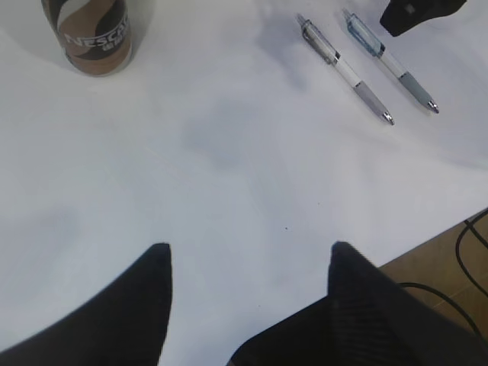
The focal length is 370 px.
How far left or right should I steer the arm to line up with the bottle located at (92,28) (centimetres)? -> 11.0 cm left.
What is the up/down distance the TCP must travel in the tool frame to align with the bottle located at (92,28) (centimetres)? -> 7.1 cm up.
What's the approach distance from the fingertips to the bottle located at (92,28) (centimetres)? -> 18.3 cm.
